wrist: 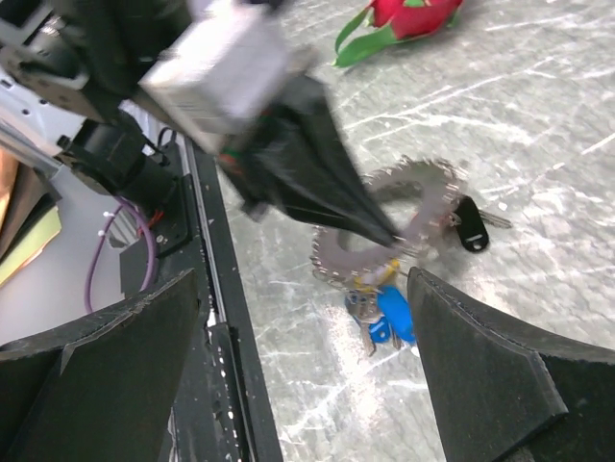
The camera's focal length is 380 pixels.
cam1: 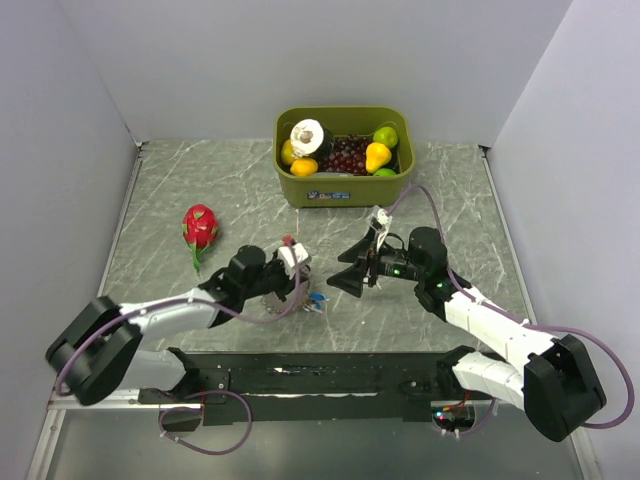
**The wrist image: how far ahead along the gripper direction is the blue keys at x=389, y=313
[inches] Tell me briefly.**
2.3in in the pointing direction.

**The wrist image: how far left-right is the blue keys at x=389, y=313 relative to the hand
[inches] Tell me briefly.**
2.5in to the right.

